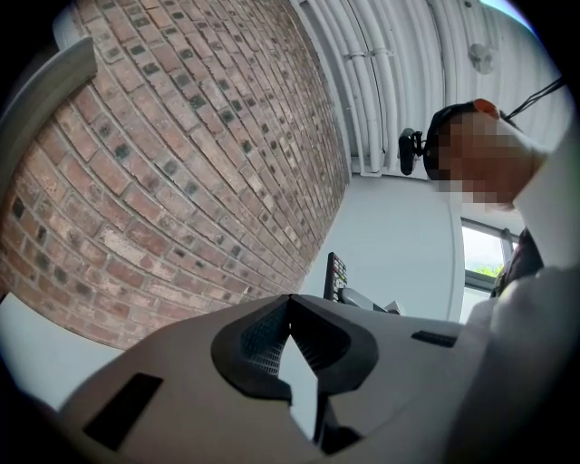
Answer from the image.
Does point 265,159 appear closer to the camera than point 304,235 in this picture?
Options: No | Yes
Answer: Yes
How far away from the viewer does point 368,243 sit?
Options: 216 centimetres | 318 centimetres | 100 centimetres | 147 centimetres
Answer: 100 centimetres
Guess how far point 271,270 is from the lens.
Options: 67 centimetres | 134 centimetres | 269 centimetres | 539 centimetres
Answer: 67 centimetres
How far back from the lens is point 339,318?
Options: 15 centimetres | 7 centimetres
Answer: 7 centimetres
Estimate how far from the lens point 218,241 is.
Options: 28 centimetres | 42 centimetres
Answer: 42 centimetres
What distance is there between point 265,159 and point 304,235?
Options: 12 centimetres | 106 centimetres | 25 centimetres | 52 centimetres
Answer: 52 centimetres
Does point 396,187 fall at a range of less than 180 centimetres from the camera?
Options: No | Yes
Answer: Yes
What's the length of the vector from point 339,318 to point 396,187?
Options: 166 centimetres | 242 centimetres
Answer: 166 centimetres
